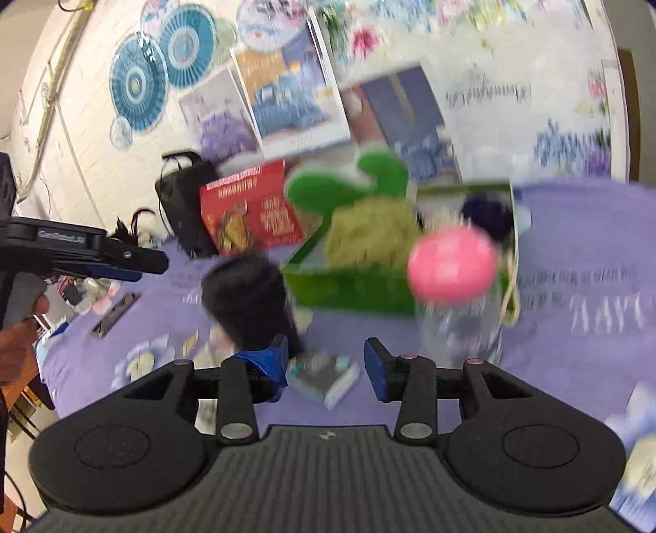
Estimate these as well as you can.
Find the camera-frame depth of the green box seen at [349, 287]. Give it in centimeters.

Roughly 34.0cm.

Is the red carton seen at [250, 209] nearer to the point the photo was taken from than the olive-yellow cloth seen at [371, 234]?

No.

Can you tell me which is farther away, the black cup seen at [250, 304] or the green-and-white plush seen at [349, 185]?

The green-and-white plush.

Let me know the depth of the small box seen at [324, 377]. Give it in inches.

Roughly 10.6in.

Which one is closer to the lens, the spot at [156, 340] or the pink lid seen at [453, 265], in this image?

The pink lid seen at [453, 265].

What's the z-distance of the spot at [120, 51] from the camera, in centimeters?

Roughly 57.8cm.

